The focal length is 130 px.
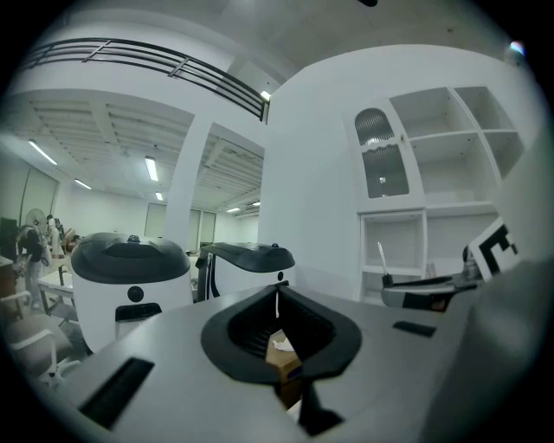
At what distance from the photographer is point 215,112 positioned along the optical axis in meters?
1.290

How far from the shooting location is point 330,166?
1.011 meters

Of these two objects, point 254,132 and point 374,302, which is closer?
point 374,302

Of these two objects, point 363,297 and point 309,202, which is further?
point 309,202

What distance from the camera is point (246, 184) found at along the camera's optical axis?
3.726m

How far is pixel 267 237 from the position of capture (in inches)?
59.49

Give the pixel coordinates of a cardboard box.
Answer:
[281,355]

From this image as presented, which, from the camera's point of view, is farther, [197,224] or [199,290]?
[197,224]

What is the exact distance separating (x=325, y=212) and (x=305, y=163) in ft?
1.861

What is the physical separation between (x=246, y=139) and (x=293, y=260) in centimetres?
167.1

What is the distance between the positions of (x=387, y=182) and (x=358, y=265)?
15.92 inches

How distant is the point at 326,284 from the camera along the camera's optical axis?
89.4 cm

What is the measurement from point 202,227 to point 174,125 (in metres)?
4.716

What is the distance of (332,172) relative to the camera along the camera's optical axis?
99.0 centimetres

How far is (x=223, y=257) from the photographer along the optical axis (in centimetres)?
70.6

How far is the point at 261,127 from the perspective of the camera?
5.929ft

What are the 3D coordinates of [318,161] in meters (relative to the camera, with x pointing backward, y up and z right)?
(-1.104, 0.540, 0.393)

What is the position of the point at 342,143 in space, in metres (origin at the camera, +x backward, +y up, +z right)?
(-0.936, 0.650, 0.557)
